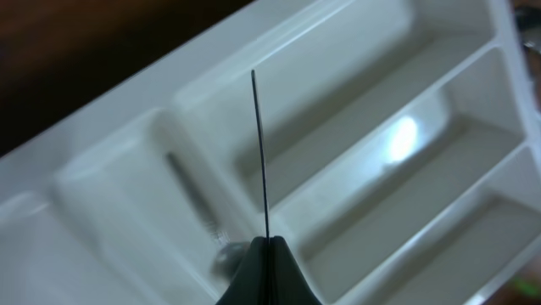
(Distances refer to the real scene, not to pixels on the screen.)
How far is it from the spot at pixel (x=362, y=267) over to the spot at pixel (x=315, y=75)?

approx. 16.6 cm

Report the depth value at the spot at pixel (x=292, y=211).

approx. 24.5 cm

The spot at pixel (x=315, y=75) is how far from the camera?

approx. 23.2 cm

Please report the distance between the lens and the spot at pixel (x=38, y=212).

approx. 19.0 cm

